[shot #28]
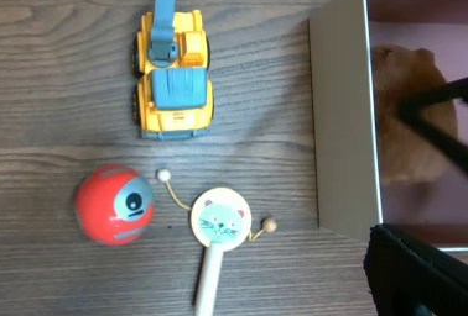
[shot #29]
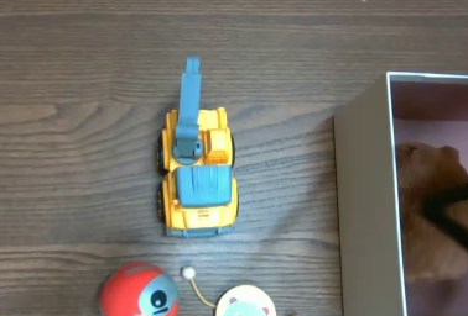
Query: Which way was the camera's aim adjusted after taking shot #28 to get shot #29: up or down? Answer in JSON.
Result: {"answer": "up"}
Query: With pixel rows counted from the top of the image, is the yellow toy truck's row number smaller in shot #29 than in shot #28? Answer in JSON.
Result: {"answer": "no"}
